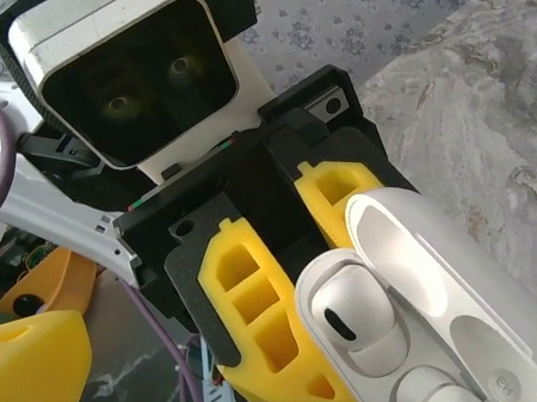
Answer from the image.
Pick the earbud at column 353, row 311 as your reference: is the charging case at column 473, row 325 to the left or to the right in the frame?
Answer:
Right.
Is the earbud slimmer than 3 cm? Yes or no?
Answer:
Yes.
